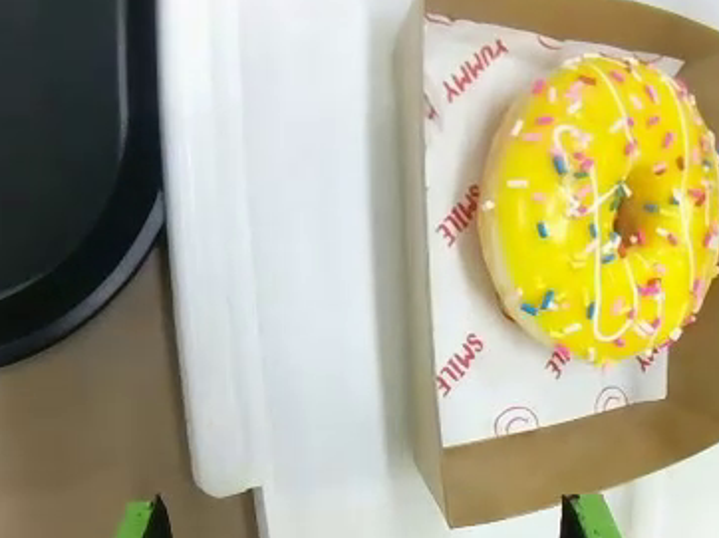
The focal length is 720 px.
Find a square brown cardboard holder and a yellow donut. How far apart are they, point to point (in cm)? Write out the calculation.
Square brown cardboard holder: pixel (493, 479), depth ≈ 20.3 cm
Yellow donut: pixel (602, 183), depth ≈ 18.7 cm
Gap in the image plane ≈ 8.8 cm
Depth gap = 20.3 - 18.7 = 1.6 cm
Total distance = sqrt(gap in the image plane^2 + depth gap^2) = sqrt(8.8^2 + 1.6^2) = 8.9 cm
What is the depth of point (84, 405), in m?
0.168
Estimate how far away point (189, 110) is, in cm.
15.1
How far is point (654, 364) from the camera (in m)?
0.253
